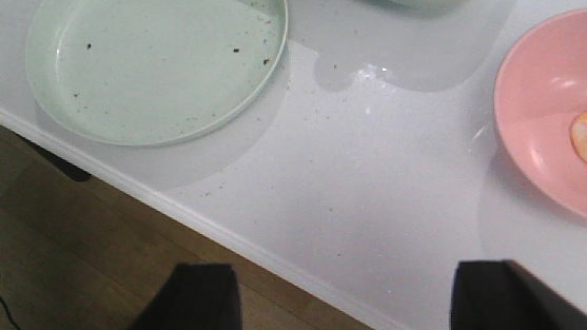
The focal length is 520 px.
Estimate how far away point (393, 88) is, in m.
0.358
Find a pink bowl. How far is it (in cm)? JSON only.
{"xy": [584, 59], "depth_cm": 31.9}
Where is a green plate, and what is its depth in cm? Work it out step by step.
Location: (158, 38)
Opposite edges: (27, 36), (285, 36)
Apparent size = 285 - 27 = 258 px
Real size: about 18.2 cm
Depth = focal length * real size / apparent size = 520 * 18.2 / 258 = 36.7 cm
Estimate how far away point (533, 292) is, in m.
0.093
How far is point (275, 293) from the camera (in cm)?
106.4
